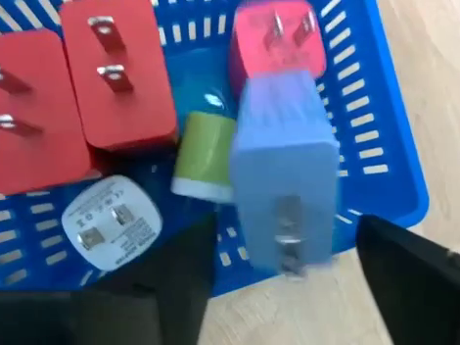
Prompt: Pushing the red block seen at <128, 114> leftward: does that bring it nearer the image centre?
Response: no

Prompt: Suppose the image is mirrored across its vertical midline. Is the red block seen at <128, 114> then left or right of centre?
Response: right

